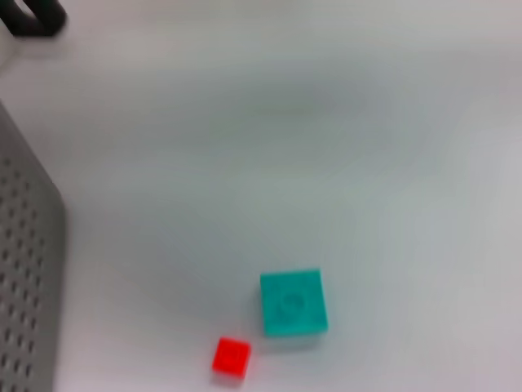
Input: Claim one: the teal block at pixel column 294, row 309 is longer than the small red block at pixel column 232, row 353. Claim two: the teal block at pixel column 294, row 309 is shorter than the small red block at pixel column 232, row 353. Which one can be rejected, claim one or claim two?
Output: claim two
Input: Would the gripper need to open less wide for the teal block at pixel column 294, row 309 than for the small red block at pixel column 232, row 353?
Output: no
